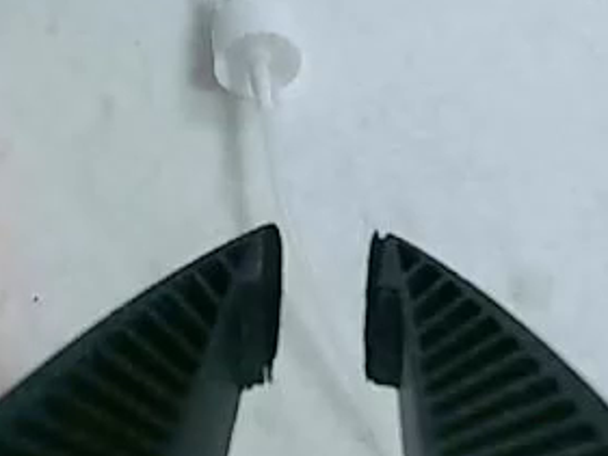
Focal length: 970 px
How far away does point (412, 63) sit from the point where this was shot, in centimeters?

Maybe 29.6 centimeters.

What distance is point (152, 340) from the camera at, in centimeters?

I'd estimate 11.4 centimeters.

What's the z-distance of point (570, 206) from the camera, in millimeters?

273 millimeters or so.

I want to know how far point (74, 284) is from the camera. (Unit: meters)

It's roughly 0.244 meters from the lens.

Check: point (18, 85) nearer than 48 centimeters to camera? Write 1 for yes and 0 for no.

1

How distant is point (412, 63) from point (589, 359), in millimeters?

It's about 104 millimeters.

